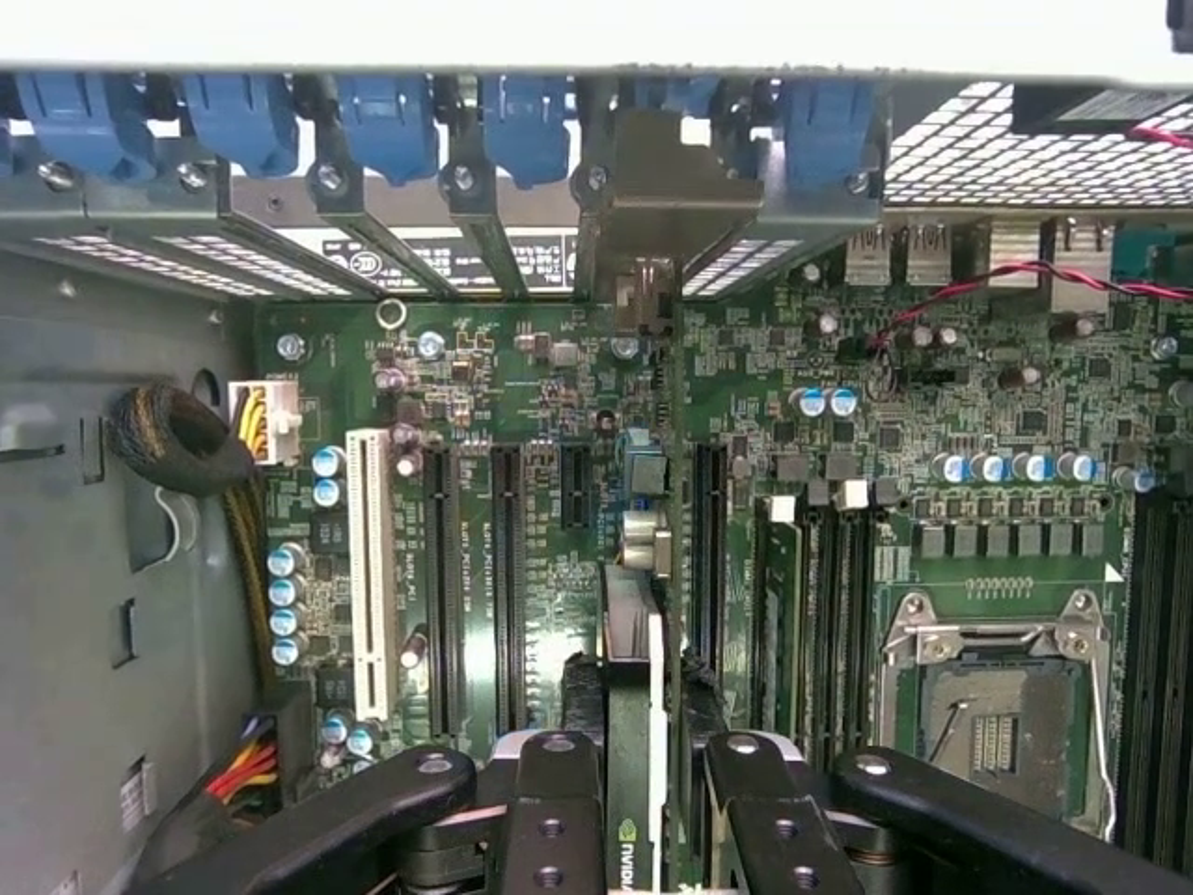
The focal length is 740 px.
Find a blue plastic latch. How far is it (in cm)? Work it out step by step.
Location: (390, 122)
Opposite edges: (346, 134), (430, 119)
Span in pixels = √((430 - 346)² + (134 - 119)²) = 85 px
Actual span ≈ 1.2 cm
Depth = focal length × actual span / span in pixels = 740 × 1.2 / 85 = 10.4 cm
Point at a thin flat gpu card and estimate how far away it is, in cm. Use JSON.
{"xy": [630, 711], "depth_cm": 13.4}
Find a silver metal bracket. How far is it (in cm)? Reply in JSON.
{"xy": [655, 196], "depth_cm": 11.3}
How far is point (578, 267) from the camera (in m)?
0.17
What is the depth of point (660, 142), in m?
0.11
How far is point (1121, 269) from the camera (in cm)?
21.9
